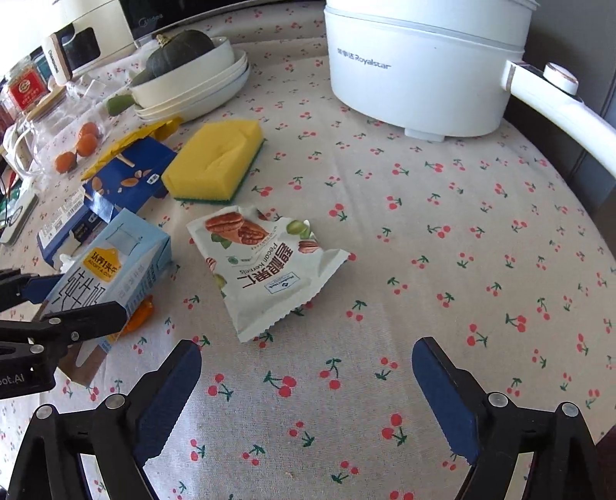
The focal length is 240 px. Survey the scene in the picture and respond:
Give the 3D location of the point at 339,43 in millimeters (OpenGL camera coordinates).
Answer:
(28, 186, -178)

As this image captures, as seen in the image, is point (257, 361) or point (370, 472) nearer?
point (370, 472)

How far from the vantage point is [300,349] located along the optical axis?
5.45 inches

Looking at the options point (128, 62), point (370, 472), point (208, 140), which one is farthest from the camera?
point (128, 62)

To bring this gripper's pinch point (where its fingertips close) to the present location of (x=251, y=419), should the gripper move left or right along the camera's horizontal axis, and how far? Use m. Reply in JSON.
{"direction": "left", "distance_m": 0.030}

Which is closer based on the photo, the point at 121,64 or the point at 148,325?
the point at 148,325

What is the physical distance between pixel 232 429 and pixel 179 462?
42mm

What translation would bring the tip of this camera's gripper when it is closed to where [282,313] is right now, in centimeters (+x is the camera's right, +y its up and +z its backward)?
(-1.5, 0.5, -1.8)

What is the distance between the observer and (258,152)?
236 millimetres

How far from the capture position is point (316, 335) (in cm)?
14.2

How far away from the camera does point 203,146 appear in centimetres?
20.3

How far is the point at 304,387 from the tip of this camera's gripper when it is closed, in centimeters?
3.1

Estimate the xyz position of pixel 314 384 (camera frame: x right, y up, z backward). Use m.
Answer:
(0.004, -0.065, -0.127)

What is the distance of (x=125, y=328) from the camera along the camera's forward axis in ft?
0.50

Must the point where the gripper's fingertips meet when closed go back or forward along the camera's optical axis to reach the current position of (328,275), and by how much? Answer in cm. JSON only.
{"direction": "forward", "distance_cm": 2.5}

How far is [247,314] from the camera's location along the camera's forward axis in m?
0.15

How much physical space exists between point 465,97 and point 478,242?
125 mm

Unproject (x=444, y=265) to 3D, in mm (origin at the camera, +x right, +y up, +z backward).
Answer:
(89, -5, -157)

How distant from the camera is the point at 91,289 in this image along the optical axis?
0.12 metres

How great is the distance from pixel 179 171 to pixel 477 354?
24.4 cm

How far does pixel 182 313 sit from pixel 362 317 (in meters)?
0.11

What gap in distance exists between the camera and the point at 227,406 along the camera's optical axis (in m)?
0.12

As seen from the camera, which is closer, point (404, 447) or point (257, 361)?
point (404, 447)

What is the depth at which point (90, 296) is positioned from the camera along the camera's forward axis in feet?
0.38

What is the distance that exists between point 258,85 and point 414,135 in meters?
0.24

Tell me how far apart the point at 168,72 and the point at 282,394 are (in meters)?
0.34

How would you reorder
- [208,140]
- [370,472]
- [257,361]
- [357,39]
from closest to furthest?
[370,472] < [257,361] < [357,39] < [208,140]
